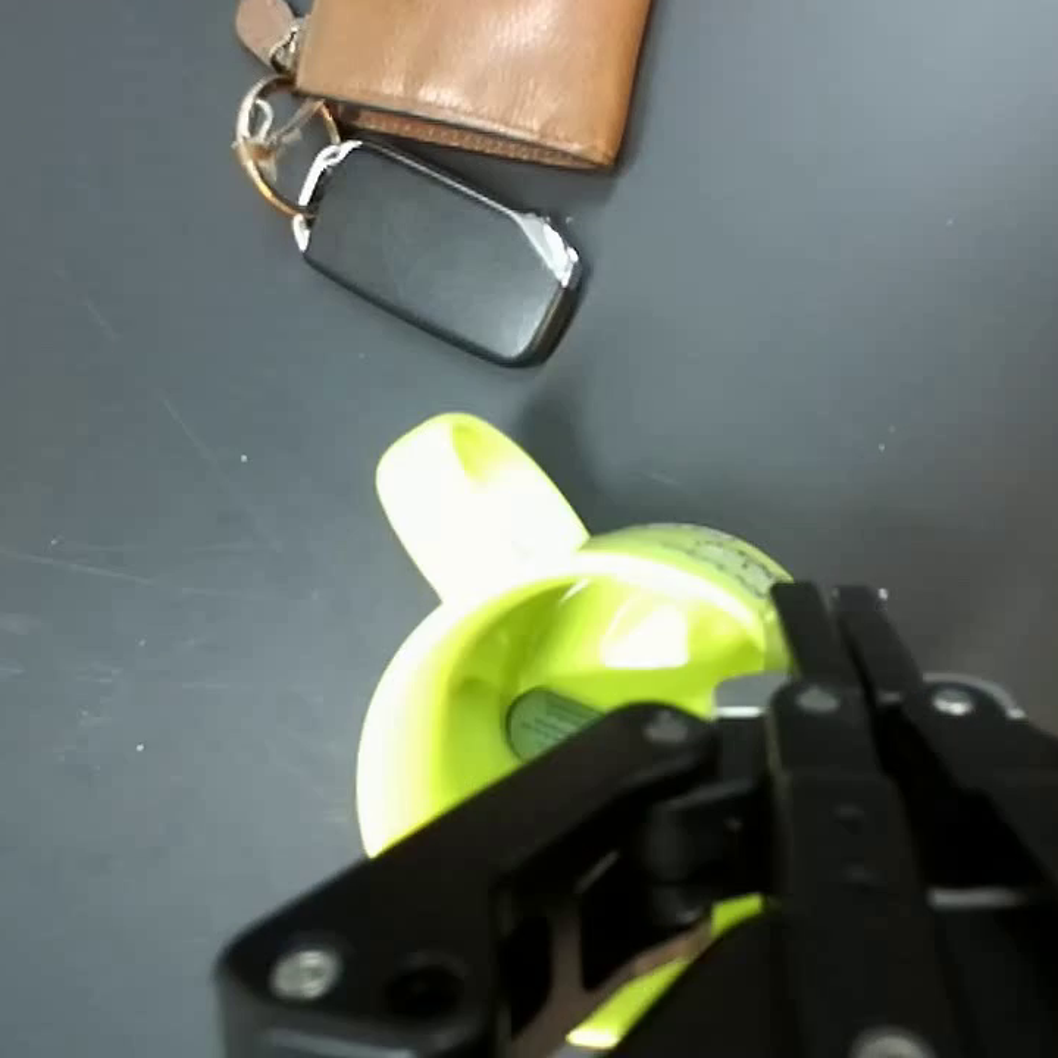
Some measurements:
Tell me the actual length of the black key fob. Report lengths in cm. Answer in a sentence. The object referred to as the black key fob is roughly 7.5 cm long.
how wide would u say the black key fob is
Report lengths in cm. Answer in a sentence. The span of the black key fob from edge to edge is 3.6 cm.
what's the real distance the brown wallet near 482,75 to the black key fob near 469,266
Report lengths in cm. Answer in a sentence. The real-world distance between the brown wallet near 482,75 and the black key fob near 469,266 is approximately 4.4 cm.
